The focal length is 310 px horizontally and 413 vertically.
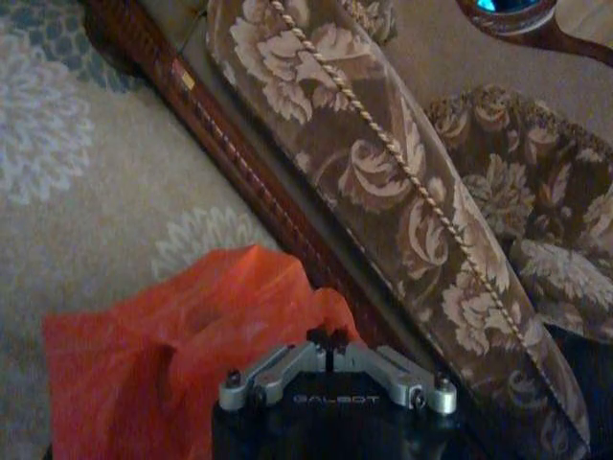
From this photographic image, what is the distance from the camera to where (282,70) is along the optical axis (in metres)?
0.583

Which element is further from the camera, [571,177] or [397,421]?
[571,177]

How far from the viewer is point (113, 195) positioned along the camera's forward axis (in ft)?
2.076

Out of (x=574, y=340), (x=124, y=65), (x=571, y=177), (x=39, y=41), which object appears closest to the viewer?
(x=39, y=41)

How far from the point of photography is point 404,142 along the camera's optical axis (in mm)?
631

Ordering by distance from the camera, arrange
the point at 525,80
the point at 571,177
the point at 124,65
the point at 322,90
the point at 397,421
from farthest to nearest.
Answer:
the point at 525,80
the point at 571,177
the point at 124,65
the point at 322,90
the point at 397,421

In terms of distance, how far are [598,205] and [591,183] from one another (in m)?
0.090

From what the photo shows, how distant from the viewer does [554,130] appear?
1201 millimetres

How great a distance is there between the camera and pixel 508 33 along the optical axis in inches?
52.83

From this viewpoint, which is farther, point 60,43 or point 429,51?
point 429,51

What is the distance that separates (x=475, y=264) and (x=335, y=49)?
0.458 metres

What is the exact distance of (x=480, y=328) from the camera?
29.04 inches

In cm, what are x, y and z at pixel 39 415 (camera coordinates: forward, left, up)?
(43.0, 37.3, -18.8)

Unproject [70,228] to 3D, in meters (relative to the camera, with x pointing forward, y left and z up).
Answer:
(0.550, 0.424, 0.007)

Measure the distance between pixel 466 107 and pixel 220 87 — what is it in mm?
930

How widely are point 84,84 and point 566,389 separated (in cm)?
132.5

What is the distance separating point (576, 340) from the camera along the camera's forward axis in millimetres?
1008

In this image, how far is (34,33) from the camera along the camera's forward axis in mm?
648

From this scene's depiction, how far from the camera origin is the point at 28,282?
1.568 feet

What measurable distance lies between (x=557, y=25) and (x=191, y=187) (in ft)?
5.180

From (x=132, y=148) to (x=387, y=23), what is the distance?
0.872 m

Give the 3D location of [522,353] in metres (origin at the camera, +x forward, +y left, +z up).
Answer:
(0.761, -0.521, -0.220)
